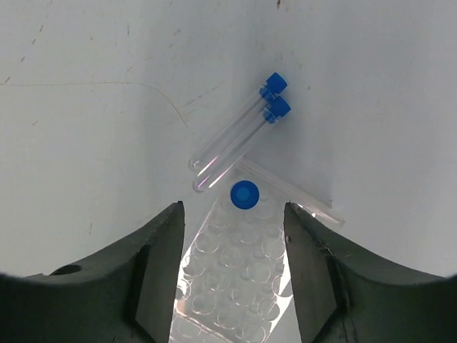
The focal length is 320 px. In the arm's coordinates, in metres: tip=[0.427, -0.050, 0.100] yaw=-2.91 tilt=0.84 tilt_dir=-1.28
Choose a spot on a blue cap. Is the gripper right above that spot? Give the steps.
Blue cap: at (244, 191)
Where the gripper would land: (242, 191)
Error right in the picture ≈ 0.001 m
Error up in the picture ≈ 0.000 m
Picture right, in the arm's axes = (cos(yaw), sin(yaw)) = (cos(-2.91), sin(-2.91)) = (-0.973, -0.230)
Picture up, in the arm's axes = (-sin(yaw), cos(yaw)) = (0.230, -0.973)
Move = error right × picture right + error up × picture up = 0.001 × (-0.973, -0.230) + 0.000 × (0.230, -0.973) = (-0.001, 0.000) m
Goal = tip + move = (0.427, -0.050) + (-0.001, 0.000) = (0.426, -0.050) m
Distance to move = √((-0.001)² + 0.000²) = 0.001 m
Lined up (within 0.02 m)? 0.001 < 0.02, so yes
